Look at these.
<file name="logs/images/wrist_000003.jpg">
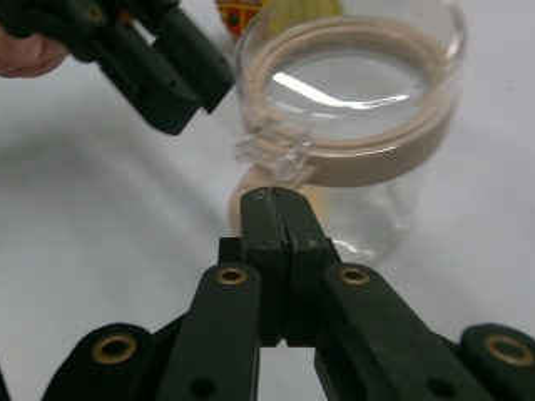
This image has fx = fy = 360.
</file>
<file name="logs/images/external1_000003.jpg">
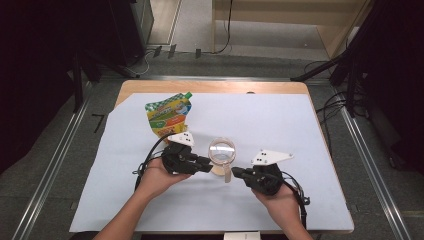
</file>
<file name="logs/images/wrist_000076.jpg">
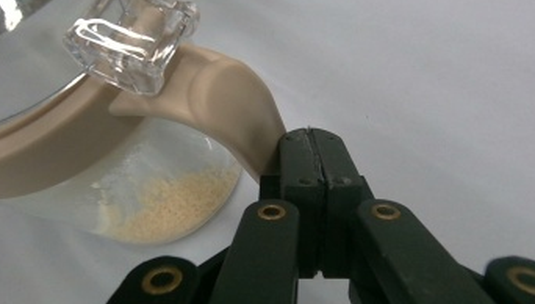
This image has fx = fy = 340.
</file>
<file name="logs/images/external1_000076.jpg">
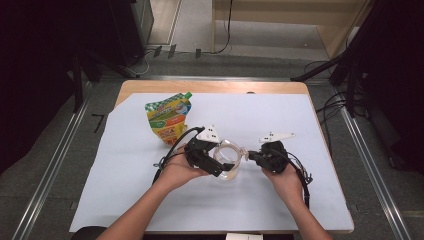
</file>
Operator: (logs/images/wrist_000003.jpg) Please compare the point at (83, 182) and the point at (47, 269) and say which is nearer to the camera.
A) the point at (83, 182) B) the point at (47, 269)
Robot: B)
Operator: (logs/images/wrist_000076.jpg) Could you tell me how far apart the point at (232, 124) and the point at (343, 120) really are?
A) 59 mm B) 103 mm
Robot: B)
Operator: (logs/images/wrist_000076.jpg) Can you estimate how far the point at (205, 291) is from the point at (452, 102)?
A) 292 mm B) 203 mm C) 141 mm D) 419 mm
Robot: C)
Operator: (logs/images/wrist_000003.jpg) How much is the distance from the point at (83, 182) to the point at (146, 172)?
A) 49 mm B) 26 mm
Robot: A)
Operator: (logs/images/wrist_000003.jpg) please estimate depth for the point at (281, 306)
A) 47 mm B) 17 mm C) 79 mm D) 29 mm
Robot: C)
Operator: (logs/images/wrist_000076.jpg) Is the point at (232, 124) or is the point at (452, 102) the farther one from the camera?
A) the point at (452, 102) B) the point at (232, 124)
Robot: A)
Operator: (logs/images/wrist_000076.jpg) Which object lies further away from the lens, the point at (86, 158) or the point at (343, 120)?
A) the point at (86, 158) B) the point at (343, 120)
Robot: B)
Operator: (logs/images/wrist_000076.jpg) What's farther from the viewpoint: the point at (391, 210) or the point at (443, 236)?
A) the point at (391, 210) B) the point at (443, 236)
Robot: B)
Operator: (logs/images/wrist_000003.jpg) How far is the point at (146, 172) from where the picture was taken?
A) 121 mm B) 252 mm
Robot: B)
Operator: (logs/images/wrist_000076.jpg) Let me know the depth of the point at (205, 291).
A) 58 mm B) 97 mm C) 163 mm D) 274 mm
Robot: A)
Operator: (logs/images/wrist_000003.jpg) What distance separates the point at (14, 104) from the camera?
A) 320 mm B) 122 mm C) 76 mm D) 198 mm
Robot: A)
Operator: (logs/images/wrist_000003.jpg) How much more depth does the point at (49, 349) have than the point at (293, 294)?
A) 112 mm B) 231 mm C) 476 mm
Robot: A)
